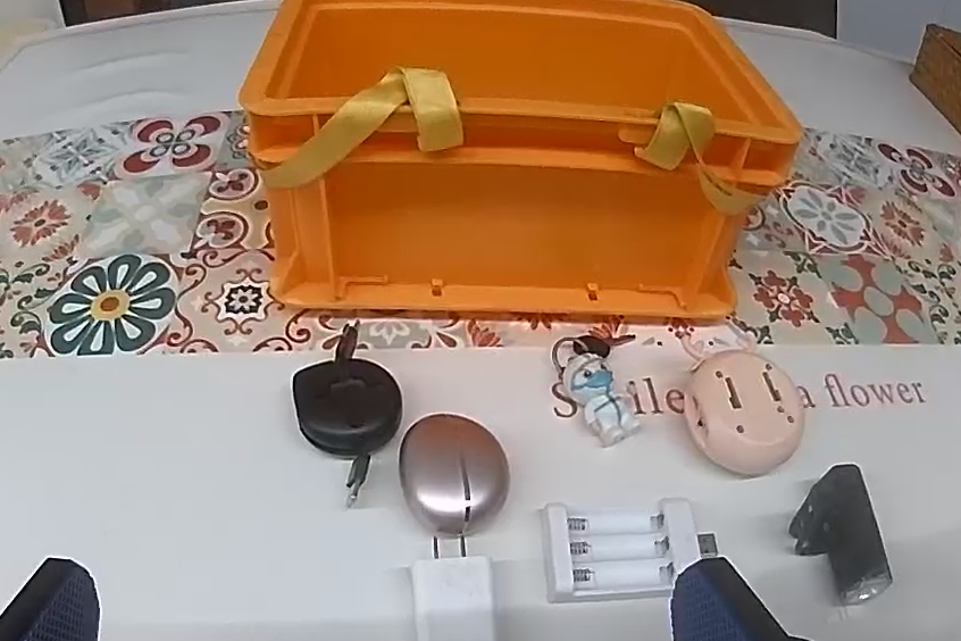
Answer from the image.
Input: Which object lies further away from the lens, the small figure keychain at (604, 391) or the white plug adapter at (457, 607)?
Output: The small figure keychain, I'd say.
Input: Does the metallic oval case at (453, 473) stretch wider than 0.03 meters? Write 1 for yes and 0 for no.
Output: 1
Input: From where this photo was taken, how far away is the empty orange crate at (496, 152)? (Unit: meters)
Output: Roughly 0.332 meters.
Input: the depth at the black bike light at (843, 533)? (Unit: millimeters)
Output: It's 295 millimeters away.
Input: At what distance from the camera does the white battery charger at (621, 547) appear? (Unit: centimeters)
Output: Depth: 31.7 centimeters.
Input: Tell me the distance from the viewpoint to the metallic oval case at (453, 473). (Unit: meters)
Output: That's 0.321 meters.
